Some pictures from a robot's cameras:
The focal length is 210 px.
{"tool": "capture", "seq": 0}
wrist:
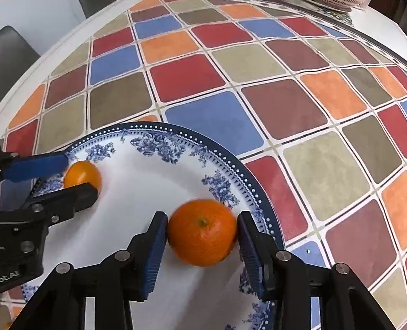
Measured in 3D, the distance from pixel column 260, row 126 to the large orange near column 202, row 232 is 4.3 in.
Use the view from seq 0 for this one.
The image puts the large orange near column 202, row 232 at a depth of 4.1 in.
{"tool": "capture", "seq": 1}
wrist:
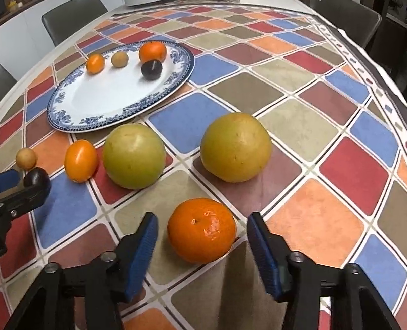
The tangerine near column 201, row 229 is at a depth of 4.1 in.
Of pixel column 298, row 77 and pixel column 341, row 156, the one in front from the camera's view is pixel column 341, row 156.
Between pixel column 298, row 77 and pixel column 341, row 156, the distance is 5.3 in.
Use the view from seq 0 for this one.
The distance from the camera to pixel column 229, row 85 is 7.7 in.
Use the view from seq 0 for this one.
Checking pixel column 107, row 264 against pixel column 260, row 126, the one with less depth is pixel column 107, row 264.
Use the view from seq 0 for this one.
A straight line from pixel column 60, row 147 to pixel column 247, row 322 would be 8.8 in long.
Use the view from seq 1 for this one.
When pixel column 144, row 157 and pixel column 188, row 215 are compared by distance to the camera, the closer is pixel column 188, row 215.
